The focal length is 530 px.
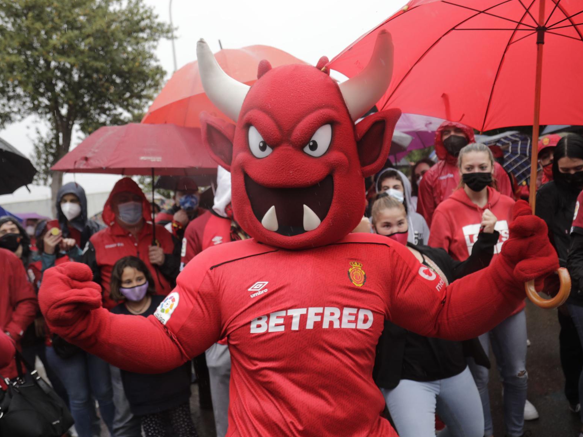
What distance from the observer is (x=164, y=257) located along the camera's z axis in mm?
4208

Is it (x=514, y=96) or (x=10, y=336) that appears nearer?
(x=514, y=96)

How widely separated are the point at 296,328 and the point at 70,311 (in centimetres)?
74

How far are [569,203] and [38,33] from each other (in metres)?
14.8

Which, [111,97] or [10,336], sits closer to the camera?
[10,336]

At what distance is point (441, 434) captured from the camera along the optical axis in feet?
10.6

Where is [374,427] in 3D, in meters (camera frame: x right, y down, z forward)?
(0.30, 0.76, 1.95)

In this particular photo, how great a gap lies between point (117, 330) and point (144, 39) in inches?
640

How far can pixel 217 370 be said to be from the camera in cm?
350

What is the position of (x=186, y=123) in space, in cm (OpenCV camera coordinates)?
(-87, -79, 441)

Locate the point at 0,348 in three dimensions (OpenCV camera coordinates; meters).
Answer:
(-1.56, 0.69, 2.83)

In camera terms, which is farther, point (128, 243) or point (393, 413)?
point (128, 243)

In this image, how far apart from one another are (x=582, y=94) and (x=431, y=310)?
1.49m

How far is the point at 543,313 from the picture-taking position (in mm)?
6946

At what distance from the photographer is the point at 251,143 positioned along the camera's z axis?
2014mm

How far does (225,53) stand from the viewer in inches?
163

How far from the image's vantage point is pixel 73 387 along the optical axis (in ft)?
13.2

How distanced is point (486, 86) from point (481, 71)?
0.10m

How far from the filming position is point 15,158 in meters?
3.70

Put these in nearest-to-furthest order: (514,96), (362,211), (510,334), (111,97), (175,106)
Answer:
1. (362,211)
2. (514,96)
3. (510,334)
4. (175,106)
5. (111,97)

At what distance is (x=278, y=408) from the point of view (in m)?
1.86

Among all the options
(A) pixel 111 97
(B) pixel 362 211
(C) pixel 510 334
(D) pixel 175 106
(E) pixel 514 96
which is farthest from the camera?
(A) pixel 111 97

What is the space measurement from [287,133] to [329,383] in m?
0.91
